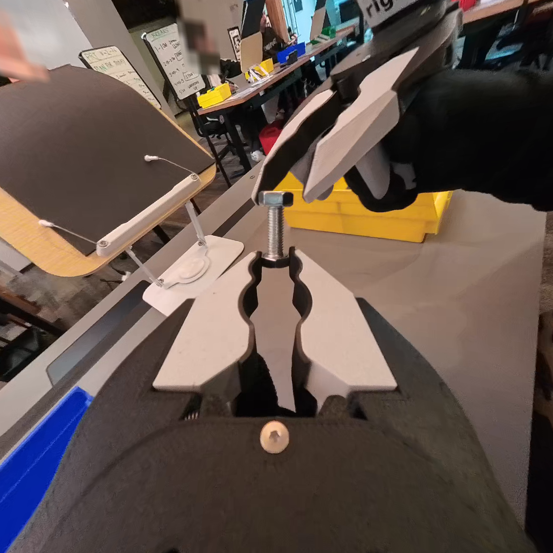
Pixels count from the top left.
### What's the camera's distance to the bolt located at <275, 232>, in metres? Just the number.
0.129

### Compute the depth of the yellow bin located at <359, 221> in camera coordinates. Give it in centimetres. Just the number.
41.1

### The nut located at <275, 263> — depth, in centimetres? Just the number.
13.0

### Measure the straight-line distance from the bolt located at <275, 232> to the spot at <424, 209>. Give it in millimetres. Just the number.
302

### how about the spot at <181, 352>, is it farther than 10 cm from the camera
no

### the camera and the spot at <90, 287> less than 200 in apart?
yes

